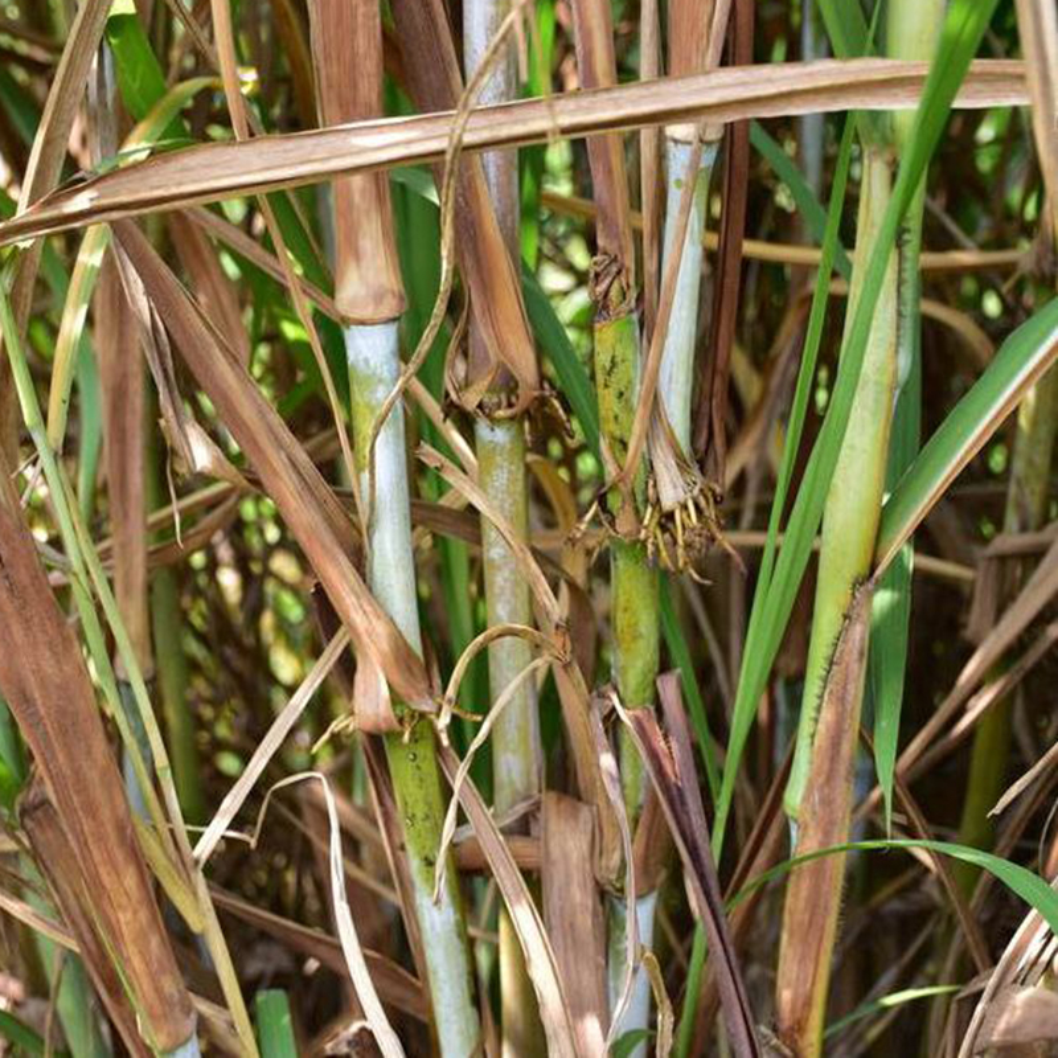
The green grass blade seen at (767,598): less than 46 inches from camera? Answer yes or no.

yes

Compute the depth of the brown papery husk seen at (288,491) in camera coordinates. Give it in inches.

Maybe 36.9 inches.

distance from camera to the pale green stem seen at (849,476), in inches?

It's roughly 35.5 inches from the lens.

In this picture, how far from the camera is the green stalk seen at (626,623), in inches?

38.1 inches from the camera.

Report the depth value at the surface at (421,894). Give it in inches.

That's 39.5 inches.

